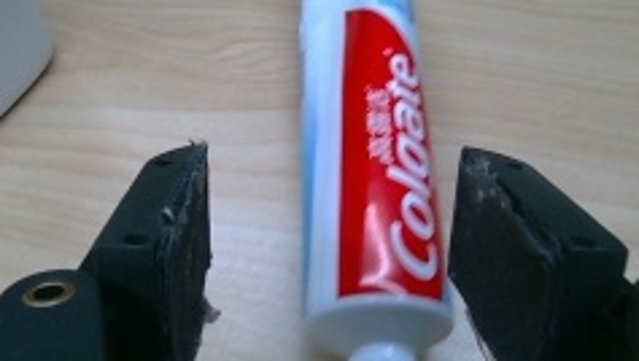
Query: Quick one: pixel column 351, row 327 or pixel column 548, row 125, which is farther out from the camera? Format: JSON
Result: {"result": "pixel column 548, row 125"}
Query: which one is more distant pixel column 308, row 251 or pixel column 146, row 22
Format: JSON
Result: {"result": "pixel column 146, row 22"}
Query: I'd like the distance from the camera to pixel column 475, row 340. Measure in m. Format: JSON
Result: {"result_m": 0.170}
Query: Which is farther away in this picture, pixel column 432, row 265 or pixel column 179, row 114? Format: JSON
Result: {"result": "pixel column 179, row 114"}
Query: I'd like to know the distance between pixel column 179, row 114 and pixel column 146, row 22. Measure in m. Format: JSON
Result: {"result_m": 0.057}
